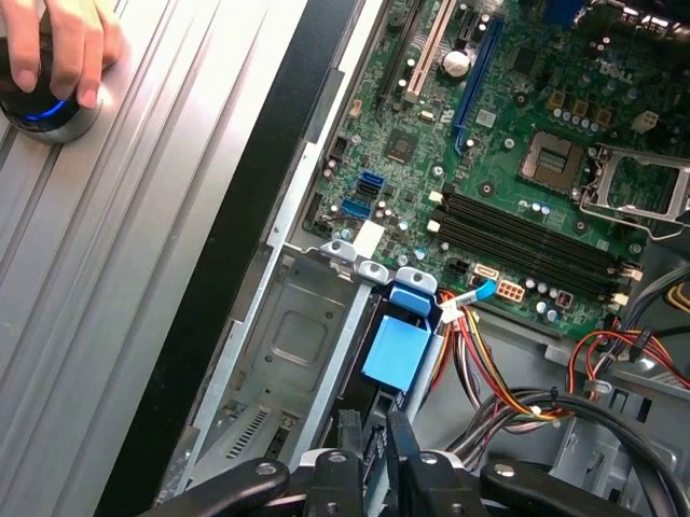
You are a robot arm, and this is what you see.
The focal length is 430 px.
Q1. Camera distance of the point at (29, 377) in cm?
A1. About 33.8 centimeters

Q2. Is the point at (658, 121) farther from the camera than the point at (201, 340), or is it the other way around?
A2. The point at (658, 121)

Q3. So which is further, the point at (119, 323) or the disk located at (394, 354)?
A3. The point at (119, 323)

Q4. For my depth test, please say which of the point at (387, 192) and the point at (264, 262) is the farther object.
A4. The point at (387, 192)

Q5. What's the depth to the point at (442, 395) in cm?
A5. About 32.8 centimeters

